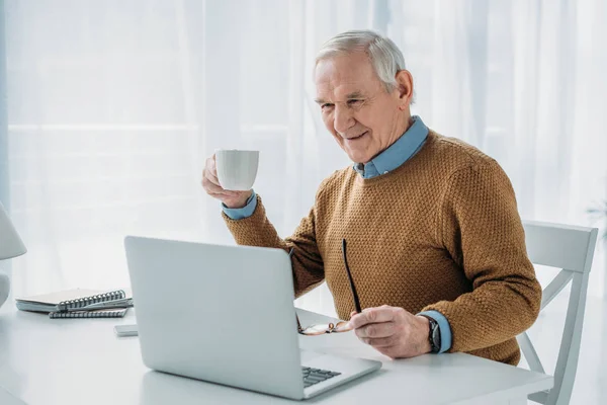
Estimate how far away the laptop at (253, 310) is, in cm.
107.3
